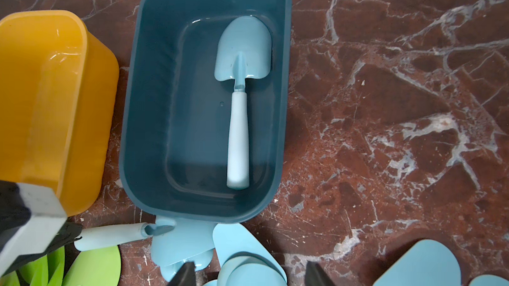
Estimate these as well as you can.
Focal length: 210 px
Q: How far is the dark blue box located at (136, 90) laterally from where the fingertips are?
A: Left by 12.4 cm
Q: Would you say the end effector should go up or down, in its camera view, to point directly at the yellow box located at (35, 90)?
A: Up
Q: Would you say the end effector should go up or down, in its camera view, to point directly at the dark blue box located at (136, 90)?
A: Up
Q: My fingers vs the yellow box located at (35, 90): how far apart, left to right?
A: Left by 33.3 cm
